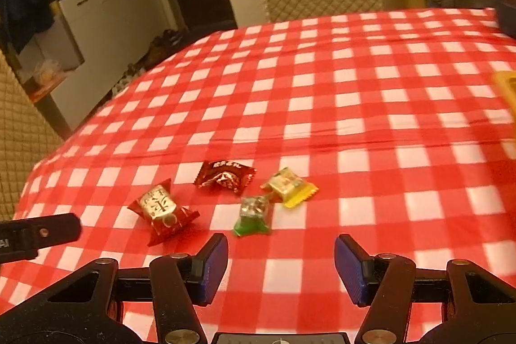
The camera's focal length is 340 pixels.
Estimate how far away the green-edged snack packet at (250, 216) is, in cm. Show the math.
Actual span ~ 3.1 cm
Endpoints: (249, 197), (252, 234)
Apparent span = sqrt((252 - 249)**2 + (234 - 197)**2) = 37 px
Distance = focal length * actual span / apparent span = 340 * 3.1 / 37 = 28.5 cm
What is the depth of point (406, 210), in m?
0.250
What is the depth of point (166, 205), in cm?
27.3
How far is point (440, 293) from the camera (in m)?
0.083
